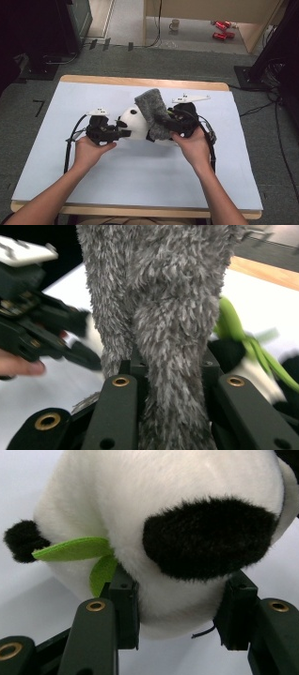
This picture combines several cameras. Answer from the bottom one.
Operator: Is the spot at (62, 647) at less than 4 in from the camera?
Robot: yes
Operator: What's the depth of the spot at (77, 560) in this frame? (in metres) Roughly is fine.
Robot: 0.11 m
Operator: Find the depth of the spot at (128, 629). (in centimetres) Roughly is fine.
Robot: 8 cm
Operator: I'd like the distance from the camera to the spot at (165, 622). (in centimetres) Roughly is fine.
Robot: 11 cm
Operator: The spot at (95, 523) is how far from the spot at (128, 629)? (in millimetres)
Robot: 50 mm
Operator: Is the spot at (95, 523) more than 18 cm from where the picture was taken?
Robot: no
